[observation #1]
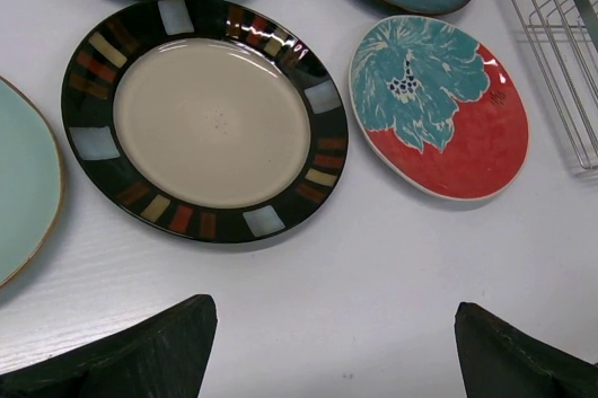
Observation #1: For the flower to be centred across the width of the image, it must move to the left.
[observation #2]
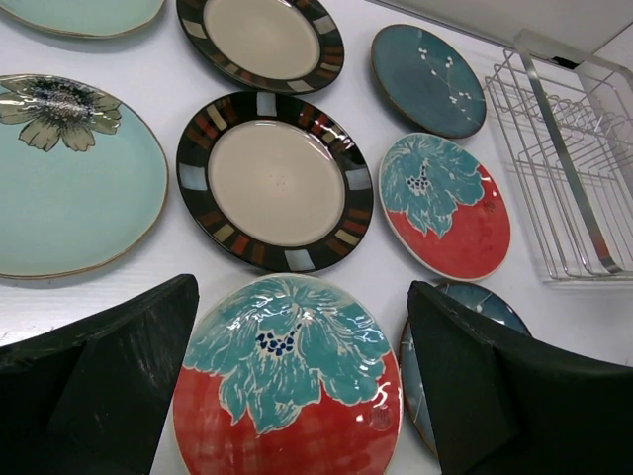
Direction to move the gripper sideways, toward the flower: left.
